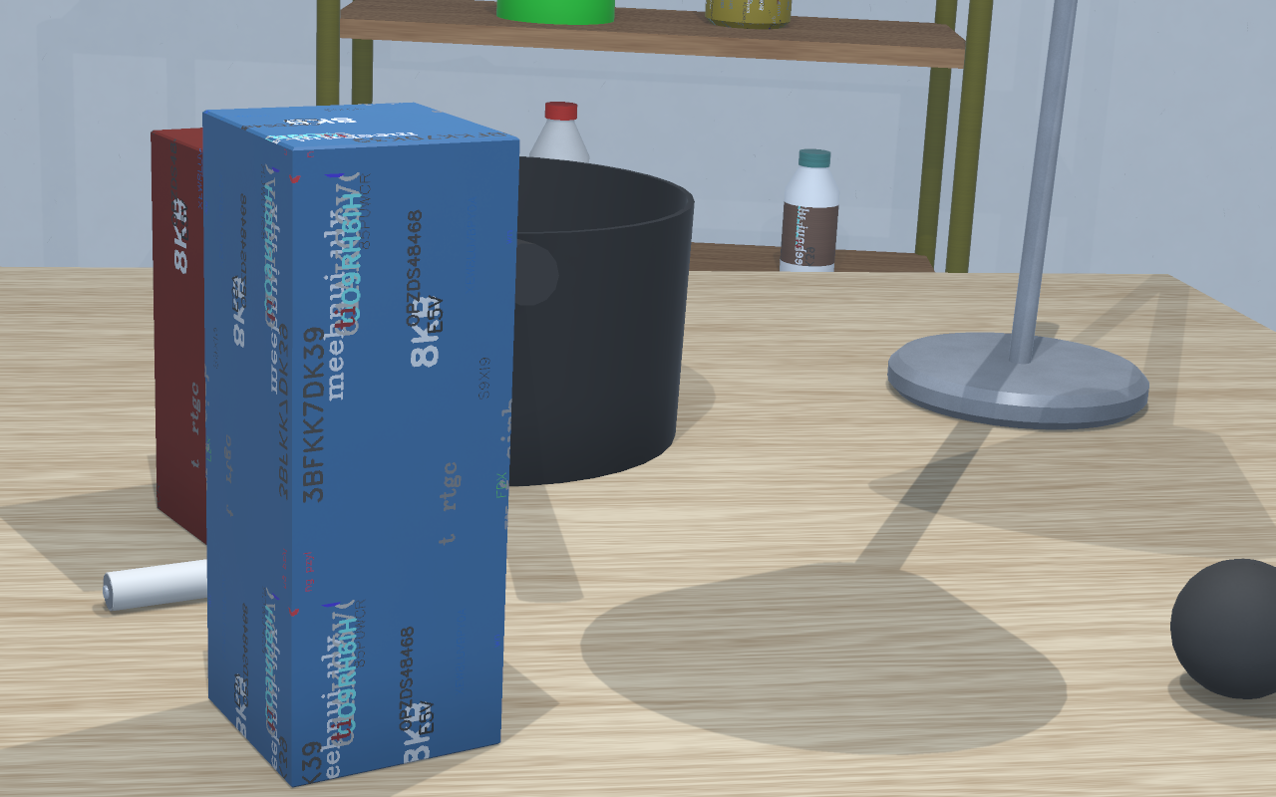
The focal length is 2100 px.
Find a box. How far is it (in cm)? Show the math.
Position in the image: (357, 430)
Edges: (360, 105), (367, 771)
Size in pixels = sqrt((367 - 360)^2 + (771 - 105)^2) = 666 px
Physical size ≈ 20.8 cm
Distance from the camera = focal length * physical size / size in pixels = 2100 * 20.8 / 666 = 65.6 cm
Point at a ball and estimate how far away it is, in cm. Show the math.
Position in the image: (1228, 628)
Edges: (1223, 561), (1223, 694)
Size in pixels = 694 - 561 = 133 px
Physical size ≈ 4.6 cm
Distance from the camera = focal length * physical size / size in pixels = 2100 * 4.6 / 133 = 72.6 cm
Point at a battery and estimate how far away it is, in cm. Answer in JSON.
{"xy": [156, 585], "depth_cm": 77.4}
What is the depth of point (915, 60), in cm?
187.3
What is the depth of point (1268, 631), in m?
0.718
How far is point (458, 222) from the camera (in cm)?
62.3
